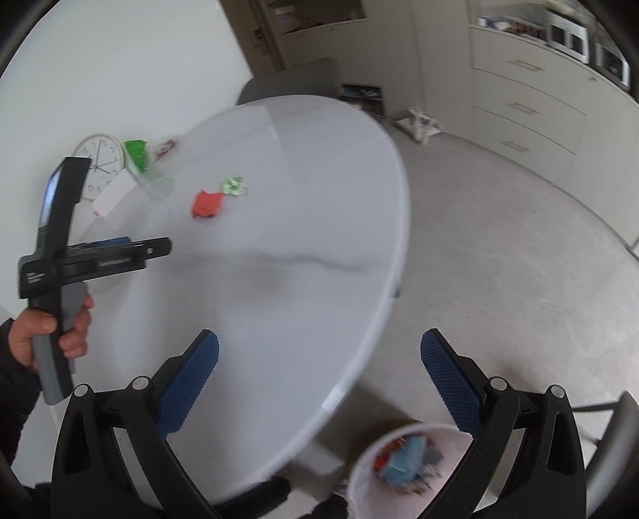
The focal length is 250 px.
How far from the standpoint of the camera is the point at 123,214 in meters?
0.57

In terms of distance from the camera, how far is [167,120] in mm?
711

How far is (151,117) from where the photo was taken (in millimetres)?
659

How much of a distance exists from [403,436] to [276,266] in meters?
0.50

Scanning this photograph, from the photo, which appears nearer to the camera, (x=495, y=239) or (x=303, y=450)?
(x=303, y=450)

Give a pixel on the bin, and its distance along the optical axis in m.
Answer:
[407, 463], 0.391 m

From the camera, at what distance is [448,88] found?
1.21 metres

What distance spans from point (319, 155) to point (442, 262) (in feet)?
2.85

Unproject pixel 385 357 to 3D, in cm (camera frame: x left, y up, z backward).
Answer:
(-25.9, -37.0, -89.1)

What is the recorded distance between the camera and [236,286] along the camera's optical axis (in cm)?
29.7

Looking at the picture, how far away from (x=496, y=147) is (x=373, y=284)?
177.5 centimetres

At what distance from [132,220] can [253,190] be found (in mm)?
404

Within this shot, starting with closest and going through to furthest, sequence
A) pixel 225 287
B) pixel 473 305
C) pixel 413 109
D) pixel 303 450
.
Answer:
pixel 225 287 < pixel 303 450 < pixel 473 305 < pixel 413 109

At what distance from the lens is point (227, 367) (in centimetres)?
23.9

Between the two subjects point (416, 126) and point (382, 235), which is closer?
point (382, 235)

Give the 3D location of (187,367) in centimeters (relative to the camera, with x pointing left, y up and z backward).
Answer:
(5.2, -4.1, -8.1)

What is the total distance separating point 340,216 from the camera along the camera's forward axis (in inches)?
12.50

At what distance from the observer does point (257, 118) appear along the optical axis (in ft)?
2.08
